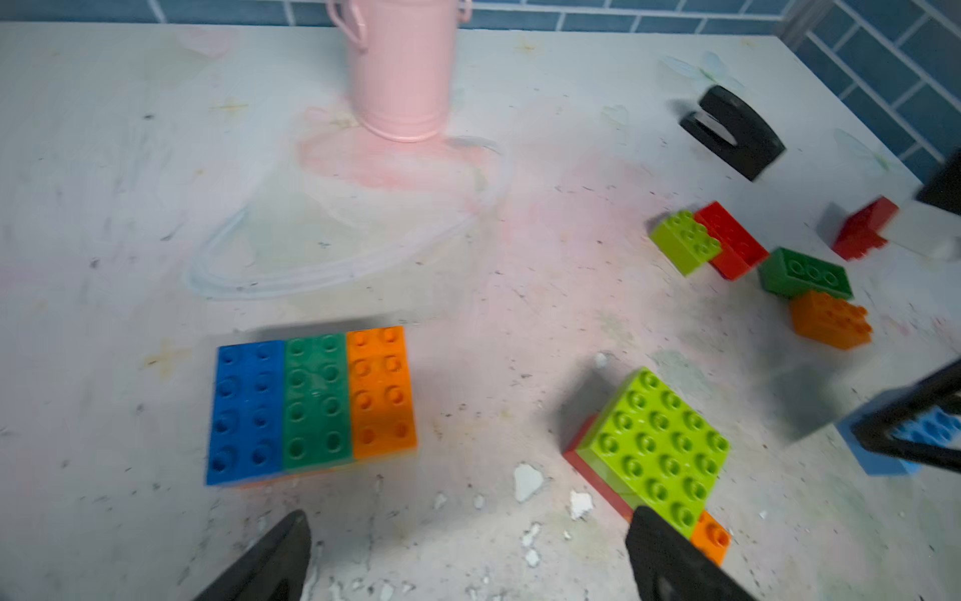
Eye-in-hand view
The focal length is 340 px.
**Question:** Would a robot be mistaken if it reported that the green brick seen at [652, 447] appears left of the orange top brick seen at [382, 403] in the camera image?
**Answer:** Yes

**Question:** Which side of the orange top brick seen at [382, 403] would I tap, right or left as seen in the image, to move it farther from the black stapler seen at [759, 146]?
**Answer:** Right

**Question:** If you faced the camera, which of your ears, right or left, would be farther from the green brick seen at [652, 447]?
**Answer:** Right

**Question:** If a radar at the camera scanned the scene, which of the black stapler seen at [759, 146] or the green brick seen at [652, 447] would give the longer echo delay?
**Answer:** The black stapler

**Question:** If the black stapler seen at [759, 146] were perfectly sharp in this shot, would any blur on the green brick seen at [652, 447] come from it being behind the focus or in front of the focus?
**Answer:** In front of the focus

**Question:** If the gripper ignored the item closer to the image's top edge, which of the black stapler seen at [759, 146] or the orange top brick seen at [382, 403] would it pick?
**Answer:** The orange top brick

